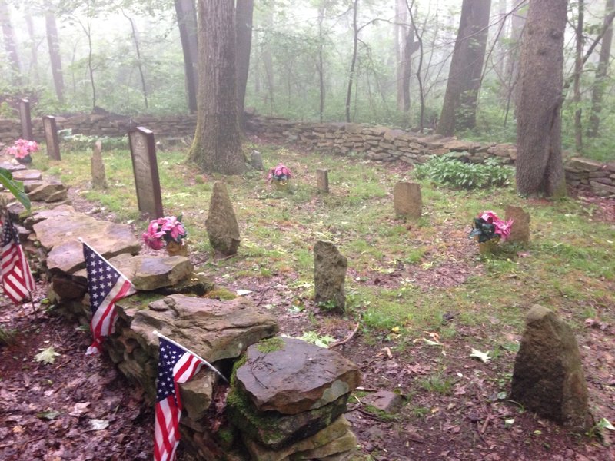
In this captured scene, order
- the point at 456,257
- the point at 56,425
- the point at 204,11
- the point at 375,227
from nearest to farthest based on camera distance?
1. the point at 56,425
2. the point at 456,257
3. the point at 375,227
4. the point at 204,11

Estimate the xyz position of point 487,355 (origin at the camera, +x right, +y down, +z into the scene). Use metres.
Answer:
(1.57, 1.09, 4.07)

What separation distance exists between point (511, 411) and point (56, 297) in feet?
13.0

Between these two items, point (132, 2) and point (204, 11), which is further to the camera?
point (132, 2)

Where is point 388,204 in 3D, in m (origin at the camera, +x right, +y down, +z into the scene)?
(1.53, -0.49, 8.85)

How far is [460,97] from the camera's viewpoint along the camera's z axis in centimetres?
1277

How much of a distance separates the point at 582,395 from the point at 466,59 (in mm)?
11323

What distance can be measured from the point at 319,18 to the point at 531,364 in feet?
67.8

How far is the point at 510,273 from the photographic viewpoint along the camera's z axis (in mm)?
5746

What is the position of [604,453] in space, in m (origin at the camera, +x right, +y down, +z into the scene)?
(1.92, 1.44, 3.02)

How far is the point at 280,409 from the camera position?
226 cm

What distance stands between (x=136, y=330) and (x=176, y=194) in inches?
245

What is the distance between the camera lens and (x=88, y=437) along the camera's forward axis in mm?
2896

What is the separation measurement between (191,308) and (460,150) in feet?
30.4

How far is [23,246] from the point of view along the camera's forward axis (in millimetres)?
5551

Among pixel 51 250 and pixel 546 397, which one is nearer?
pixel 546 397

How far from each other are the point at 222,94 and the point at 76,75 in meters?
15.5

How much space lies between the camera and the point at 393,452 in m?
2.97

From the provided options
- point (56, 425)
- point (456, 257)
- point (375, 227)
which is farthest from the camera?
point (375, 227)

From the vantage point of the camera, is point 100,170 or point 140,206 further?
point 100,170

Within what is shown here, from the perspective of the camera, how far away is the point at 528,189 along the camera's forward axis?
28.1 feet

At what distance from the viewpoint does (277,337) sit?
2.81 metres

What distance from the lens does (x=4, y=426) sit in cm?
289
